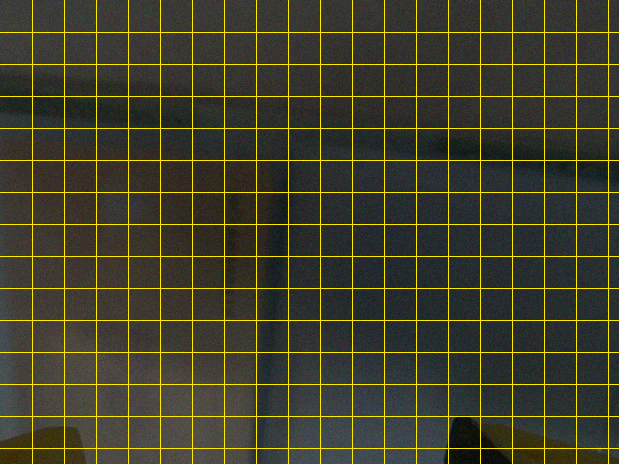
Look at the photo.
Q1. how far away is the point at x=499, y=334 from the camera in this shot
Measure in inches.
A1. approximately 4.1 inches

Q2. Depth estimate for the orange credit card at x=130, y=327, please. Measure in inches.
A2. approximately 4.5 inches

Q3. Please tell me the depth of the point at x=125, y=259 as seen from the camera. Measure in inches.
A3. approximately 4.4 inches

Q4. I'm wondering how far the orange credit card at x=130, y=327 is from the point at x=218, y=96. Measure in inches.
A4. approximately 2.0 inches

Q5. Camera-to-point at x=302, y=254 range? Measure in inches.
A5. approximately 4.1 inches

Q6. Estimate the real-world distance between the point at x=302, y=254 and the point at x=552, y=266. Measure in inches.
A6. approximately 1.7 inches

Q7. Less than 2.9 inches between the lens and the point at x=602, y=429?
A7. no

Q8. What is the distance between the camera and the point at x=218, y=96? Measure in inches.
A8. approximately 4.2 inches

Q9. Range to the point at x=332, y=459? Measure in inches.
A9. approximately 4.5 inches

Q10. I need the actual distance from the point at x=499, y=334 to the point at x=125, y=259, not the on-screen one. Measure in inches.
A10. approximately 2.9 inches

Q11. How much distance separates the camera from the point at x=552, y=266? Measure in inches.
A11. approximately 3.9 inches

